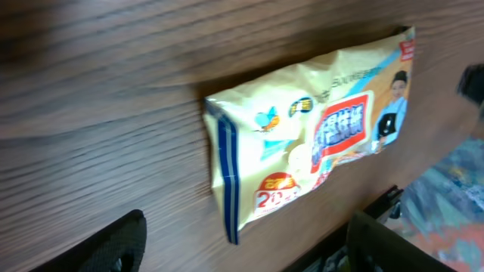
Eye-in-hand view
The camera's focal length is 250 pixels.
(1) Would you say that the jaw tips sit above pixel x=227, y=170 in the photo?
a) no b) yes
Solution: a)
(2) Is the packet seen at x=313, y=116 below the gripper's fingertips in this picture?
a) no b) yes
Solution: a)
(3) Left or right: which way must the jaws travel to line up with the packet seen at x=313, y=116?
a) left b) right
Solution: b)
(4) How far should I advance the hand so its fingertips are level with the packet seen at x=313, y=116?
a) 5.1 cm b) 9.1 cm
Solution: b)
